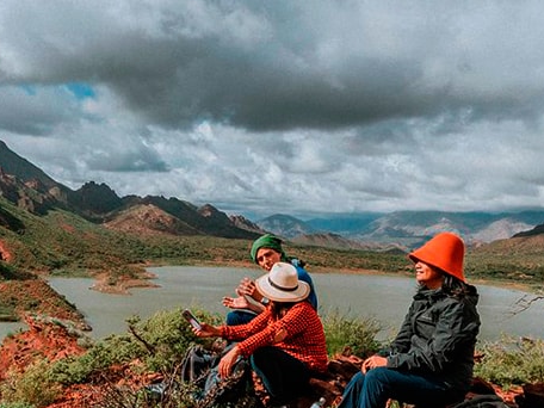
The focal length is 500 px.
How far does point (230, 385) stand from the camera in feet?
13.5

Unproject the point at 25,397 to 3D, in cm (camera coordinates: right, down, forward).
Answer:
(-299, 235, 525)

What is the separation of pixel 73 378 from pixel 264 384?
2.81 m

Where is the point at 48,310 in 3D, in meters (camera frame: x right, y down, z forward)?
(-15.74, 7.56, 31.54)

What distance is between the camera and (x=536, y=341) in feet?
23.7

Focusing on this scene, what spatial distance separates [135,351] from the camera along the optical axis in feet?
19.8

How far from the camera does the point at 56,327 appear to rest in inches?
332

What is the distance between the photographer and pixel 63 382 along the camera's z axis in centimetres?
546

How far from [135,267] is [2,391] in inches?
2359

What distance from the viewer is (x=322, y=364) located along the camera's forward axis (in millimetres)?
4256

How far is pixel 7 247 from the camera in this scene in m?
51.1

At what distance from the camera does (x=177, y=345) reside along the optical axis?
5393mm

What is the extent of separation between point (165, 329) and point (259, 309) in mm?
1644

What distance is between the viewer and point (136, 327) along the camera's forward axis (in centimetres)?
588

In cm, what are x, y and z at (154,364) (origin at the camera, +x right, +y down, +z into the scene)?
(-136, 184, 521)
